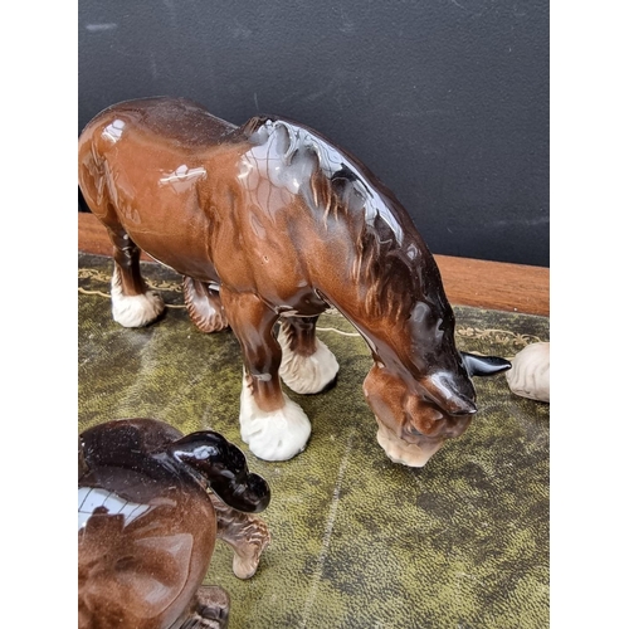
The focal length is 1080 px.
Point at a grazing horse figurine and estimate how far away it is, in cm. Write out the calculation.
Position in the image: (279, 264)
Opposite edges: (98, 117), (468, 423)
Size in pixels = sqrt((468 - 98)**2 + (423 - 117)**2) = 480 px
True size ~ 17.5 cm
Distance from the camera = focal length * true size / size in pixels = 1080 * 17.5 / 480 = 39.4 cm
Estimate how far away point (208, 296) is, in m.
0.51
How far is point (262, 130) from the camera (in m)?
0.39
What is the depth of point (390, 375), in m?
0.39
